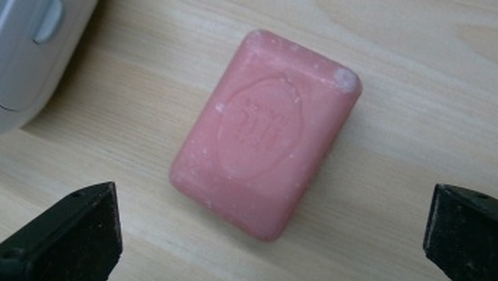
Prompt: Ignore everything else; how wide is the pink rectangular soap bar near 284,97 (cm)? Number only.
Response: 5.1

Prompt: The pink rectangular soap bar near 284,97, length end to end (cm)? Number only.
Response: 7.3

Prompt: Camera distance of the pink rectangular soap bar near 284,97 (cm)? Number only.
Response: 12.1

